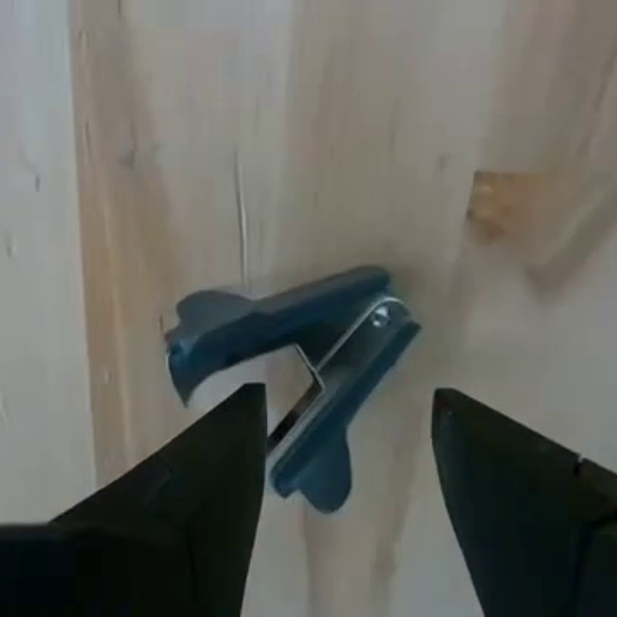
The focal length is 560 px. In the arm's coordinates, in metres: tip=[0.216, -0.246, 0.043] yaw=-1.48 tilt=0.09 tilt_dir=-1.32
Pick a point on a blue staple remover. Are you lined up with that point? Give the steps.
Blue staple remover: at (345, 401)
Spot straight below the gripper: (332, 356)
Gap right in the image ≈ 0.002 m
Gap up in the image ≈ -0.010 m
Image right, in the arm's axes = (cos(yaw), sin(yaw)) = (cos(-1.48), sin(-1.48)) = (0.091, -0.996)
Image up, in the arm's axes = (-sin(yaw), cos(yaw)) = (0.996, 0.091)
Move = gap right · image right + gap up · image up = 0.002 · (0.091, -0.996) + (-0.010) · (0.996, 0.091) = (-0.010, -0.003) m
New position = tip + move = (0.216, -0.246) + (-0.010, -0.003) = (0.206, -0.249) m
Distance to move = √((-0.010)² + (-0.003)²) = 0.010 m
Lined up (within 0.02 m)? 0.010 < 0.02, so yes
